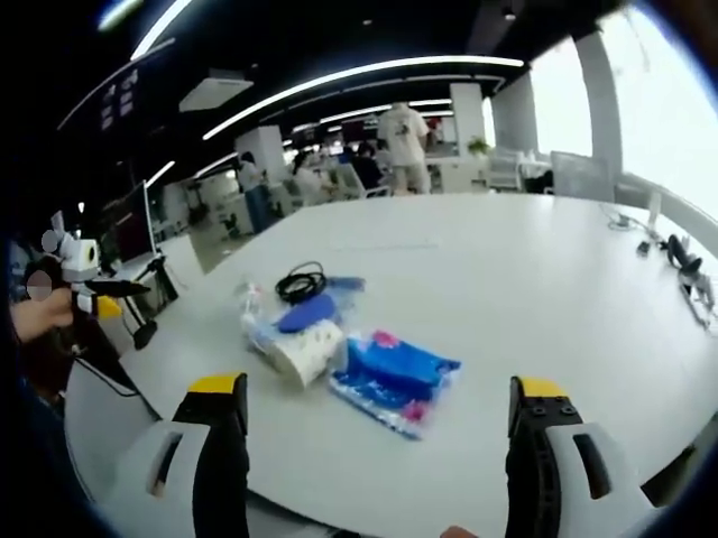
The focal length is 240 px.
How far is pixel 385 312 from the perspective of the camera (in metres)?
0.385

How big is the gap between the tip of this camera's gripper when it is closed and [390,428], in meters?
0.135

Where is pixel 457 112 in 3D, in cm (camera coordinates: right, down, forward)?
(198.1, -383.0, 445.1)

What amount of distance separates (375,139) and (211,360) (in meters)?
3.450

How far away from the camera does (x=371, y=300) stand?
417mm

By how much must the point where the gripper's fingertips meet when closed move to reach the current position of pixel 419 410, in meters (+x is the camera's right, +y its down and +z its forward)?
(0.036, 0.087, 0.087)

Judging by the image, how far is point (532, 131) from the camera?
3113 millimetres

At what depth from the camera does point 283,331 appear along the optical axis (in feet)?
1.168

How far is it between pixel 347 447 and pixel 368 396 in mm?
66

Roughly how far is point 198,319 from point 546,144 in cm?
465.0

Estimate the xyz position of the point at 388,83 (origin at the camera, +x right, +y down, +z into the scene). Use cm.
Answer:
(33.1, -419.8, 400.0)

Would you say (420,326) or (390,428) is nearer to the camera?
(390,428)

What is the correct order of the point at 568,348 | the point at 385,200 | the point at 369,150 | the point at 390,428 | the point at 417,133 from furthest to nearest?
the point at 369,150
the point at 417,133
the point at 385,200
the point at 568,348
the point at 390,428

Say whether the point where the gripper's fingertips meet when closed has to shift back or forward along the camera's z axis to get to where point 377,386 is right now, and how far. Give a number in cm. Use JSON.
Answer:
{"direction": "forward", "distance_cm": 12.0}

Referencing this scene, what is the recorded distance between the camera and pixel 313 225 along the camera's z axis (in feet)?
2.950

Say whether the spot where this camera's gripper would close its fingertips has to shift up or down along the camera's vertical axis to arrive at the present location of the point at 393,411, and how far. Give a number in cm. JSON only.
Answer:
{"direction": "down", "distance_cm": 9.2}

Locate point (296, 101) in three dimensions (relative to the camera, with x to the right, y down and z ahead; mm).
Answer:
(-1803, -4043, 4284)

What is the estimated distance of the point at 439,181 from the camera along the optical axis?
10.060ft

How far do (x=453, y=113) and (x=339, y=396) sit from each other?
6.119 metres

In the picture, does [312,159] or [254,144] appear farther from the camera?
[254,144]

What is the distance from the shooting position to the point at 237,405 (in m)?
0.071

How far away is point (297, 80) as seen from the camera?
3.014m

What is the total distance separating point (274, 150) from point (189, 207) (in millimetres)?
2569

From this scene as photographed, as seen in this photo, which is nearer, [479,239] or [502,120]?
[479,239]

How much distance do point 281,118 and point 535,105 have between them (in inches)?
226.77

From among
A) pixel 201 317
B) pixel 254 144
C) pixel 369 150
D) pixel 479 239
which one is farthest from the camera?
pixel 254 144

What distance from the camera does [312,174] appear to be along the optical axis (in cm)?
301.6
